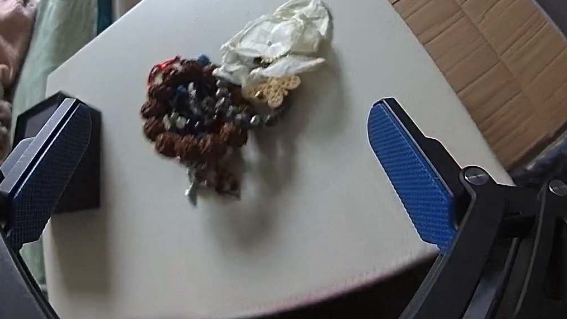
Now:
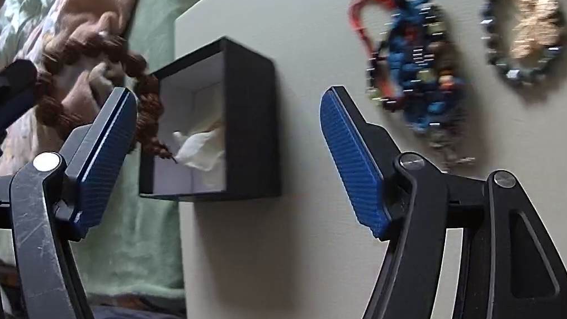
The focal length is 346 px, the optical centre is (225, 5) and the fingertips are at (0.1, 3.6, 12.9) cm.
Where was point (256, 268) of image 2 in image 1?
[86, 261]
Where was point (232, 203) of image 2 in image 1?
[71, 213]
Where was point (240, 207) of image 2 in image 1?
[75, 217]
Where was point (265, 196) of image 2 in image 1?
[90, 207]
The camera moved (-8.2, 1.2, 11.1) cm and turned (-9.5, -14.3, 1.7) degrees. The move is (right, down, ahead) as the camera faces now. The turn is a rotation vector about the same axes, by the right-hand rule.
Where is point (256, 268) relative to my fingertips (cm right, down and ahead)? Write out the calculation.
Same point in image 1: (86, 261)
Lens distortion: too large to triangulate
Depth by eye ≈ 19.9 cm
Right of the camera ≈ 2.2 cm
Down from the camera ≈ 19.2 cm
From the fingertips = (right, down, depth) - fingertips = (2.2, 19.2, 19.9) - (0.1, 3.6, 12.9) = (2.1, 15.6, 7.0) cm
Is that point where the fingertips would close? no
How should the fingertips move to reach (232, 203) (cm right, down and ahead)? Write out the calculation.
Same point in image 1: (71, 213)
Lens distortion: too large to triangulate
Depth by eye ≈ 24.5 cm
Right of the camera ≈ 0.5 cm
Down from the camera ≈ 15.8 cm
From the fingertips = (right, down, depth) - fingertips = (0.5, 15.8, 24.5) - (0.1, 3.6, 12.9) = (0.4, 12.2, 11.6) cm
Is that point where the fingertips would close? no
